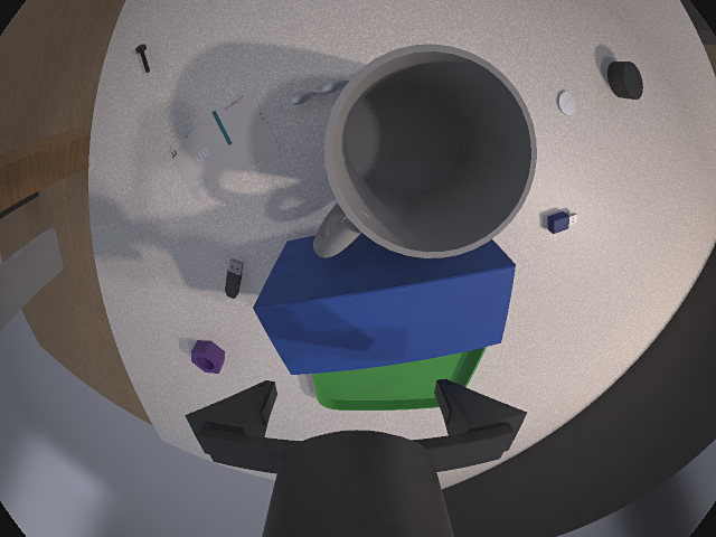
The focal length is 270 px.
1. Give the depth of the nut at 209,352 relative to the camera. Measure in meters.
0.263 m.
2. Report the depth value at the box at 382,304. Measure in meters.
0.132 m.
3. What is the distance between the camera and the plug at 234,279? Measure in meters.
0.219 m.
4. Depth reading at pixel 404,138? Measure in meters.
0.163 m.
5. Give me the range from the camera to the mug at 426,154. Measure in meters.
0.168 m.
